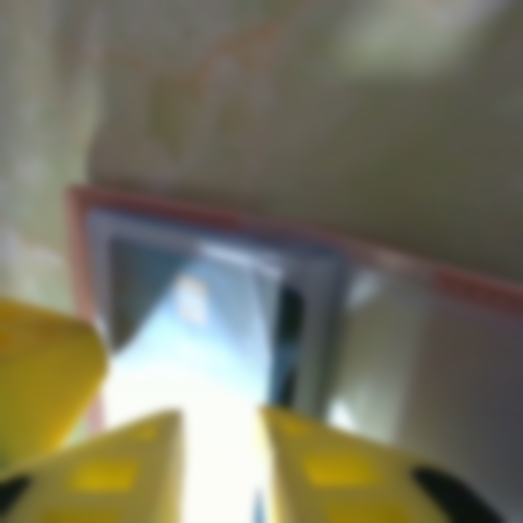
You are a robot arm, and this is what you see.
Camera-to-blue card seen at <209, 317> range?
~96 millimetres

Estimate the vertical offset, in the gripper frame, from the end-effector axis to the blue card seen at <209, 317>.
21 millimetres up

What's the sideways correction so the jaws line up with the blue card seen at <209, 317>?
2 millimetres left

